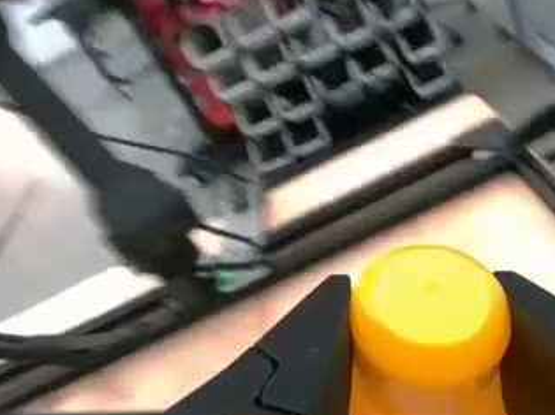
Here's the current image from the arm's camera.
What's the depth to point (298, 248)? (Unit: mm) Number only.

613

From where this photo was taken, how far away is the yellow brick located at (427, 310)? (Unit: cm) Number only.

8.3

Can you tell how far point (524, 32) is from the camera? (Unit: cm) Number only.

230.5

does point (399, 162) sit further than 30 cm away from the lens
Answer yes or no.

yes

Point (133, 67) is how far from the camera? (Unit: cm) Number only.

269.7

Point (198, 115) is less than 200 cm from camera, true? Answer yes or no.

no

